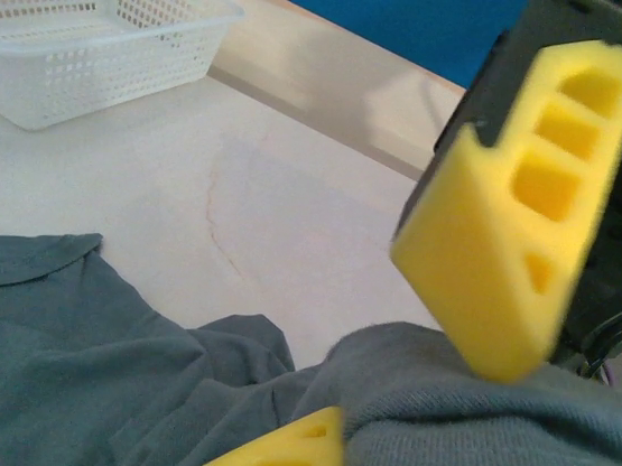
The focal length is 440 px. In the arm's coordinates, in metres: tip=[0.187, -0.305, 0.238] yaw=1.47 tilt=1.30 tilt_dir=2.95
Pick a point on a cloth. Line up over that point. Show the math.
Cloth: at (513, 448)
Where the gripper would land: below the picture
Offset right in the picture ≈ 0.008 m
Offset up in the picture ≈ -0.020 m (measured parallel to the ground, though from here the point appears above the landing spot)
Picture right, in the arm's axes = (cos(yaw), sin(yaw)) = (cos(1.47), sin(1.47)) = (0.101, 0.995)
Picture up, in the arm's axes = (-sin(yaw), cos(yaw)) = (-0.995, 0.101)
Move = offset right · picture right + offset up · picture up = 0.008 · (0.101, 0.995) + (-0.020) · (-0.995, 0.101) = (0.021, 0.006) m
New position = tip + move = (0.187, -0.305) + (0.021, 0.006) = (0.208, -0.299) m
Length of the move = √(0.021² + 0.006²) = 0.022 m
Lined up before the move (within 0.02 m)? 0.022 ≥ 0.02, so no
